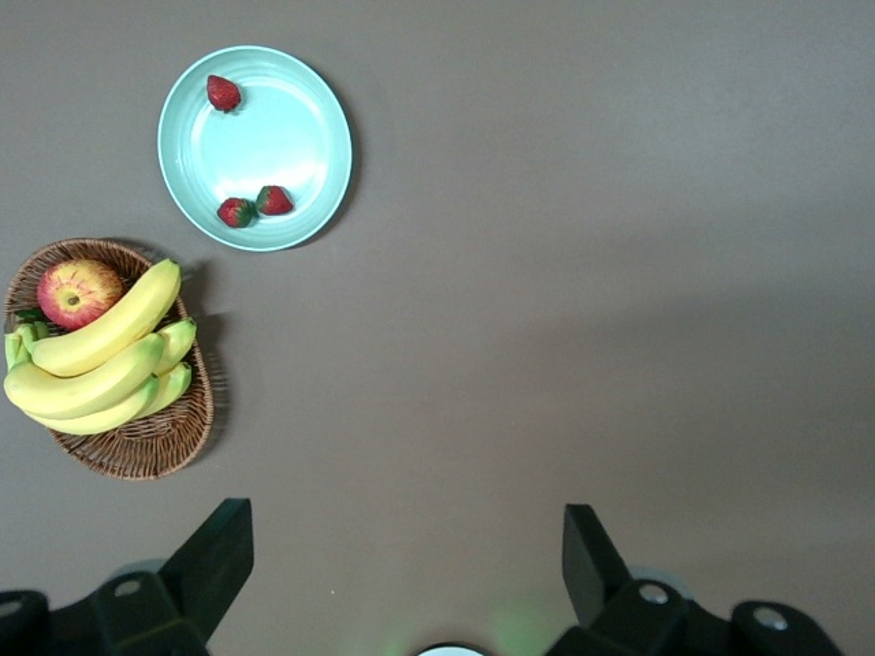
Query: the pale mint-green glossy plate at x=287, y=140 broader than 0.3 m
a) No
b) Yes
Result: a
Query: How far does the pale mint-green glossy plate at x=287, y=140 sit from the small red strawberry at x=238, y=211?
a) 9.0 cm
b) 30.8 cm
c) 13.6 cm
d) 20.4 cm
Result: a
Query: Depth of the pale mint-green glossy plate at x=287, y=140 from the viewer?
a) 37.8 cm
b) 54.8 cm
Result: b
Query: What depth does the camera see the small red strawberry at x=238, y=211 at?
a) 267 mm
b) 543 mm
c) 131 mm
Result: b
